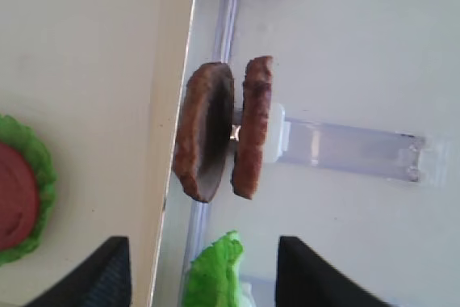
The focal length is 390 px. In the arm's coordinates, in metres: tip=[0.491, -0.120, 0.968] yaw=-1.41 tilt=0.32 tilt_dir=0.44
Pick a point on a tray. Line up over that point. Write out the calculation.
Tray: pixel (59, 65)
Spot straight below the gripper: (222, 196)
Offset right in the picture ≈ -0.129 m
Offset up in the picture ≈ 0.101 m
Picture right, in the arm's axes = (cos(yaw), sin(yaw)) = (cos(-1.41), sin(-1.41)) = (0.160, -0.987)
Picture up, in the arm's axes = (-sin(yaw), cos(yaw)) = (0.987, 0.160)
Move = offset right × picture right + offset up × picture up = -0.129 × (0.160, -0.987) + 0.101 × (0.987, 0.160) = (0.079, 0.143) m
New position = tip + move = (0.491, -0.120) + (0.079, 0.143) = (0.570, 0.023) m
Distance to move = √(0.079² + 0.143²) = 0.163 m
Lined up before moving (within 0.02 m)? 0.163 ≥ 0.02, so no
